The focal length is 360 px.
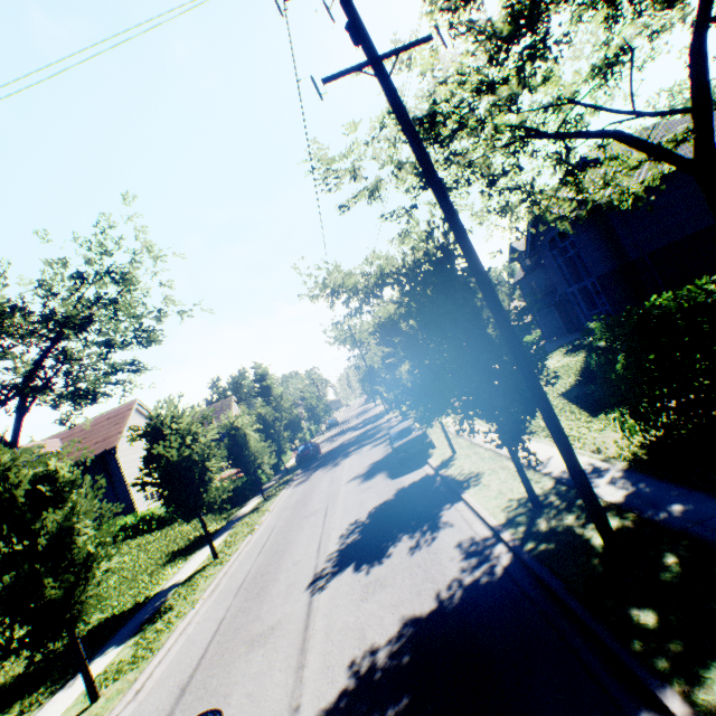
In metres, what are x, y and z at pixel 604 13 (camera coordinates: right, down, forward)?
(6.14, -8.57, 8.91)

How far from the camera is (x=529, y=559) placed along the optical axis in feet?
21.1

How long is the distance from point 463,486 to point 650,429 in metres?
5.22

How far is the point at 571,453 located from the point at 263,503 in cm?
2056

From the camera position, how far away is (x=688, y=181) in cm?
1814

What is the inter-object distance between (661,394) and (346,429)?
44.9 meters

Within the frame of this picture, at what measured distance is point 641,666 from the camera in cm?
392

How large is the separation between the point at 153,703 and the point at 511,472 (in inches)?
393

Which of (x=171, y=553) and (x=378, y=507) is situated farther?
(x=171, y=553)

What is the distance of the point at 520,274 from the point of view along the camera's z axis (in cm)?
3712

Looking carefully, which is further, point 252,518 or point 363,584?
point 252,518

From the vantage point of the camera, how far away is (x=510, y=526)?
7.77 metres

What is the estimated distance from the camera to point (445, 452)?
51.8 feet

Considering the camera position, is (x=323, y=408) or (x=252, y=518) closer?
(x=252, y=518)

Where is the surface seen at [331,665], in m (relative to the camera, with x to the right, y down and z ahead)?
(-0.45, 5.29, 6.16)

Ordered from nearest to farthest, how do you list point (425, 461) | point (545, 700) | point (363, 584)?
1. point (545, 700)
2. point (363, 584)
3. point (425, 461)

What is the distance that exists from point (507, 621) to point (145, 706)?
24.7 feet

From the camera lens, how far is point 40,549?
24.0 feet

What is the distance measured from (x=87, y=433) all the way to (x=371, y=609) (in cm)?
3840

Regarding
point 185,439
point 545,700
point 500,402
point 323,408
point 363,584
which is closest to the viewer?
point 545,700

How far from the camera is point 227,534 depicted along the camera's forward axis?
18766mm

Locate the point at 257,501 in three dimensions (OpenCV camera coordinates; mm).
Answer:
(-6782, 9738, 24250)

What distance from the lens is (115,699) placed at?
25.9 feet
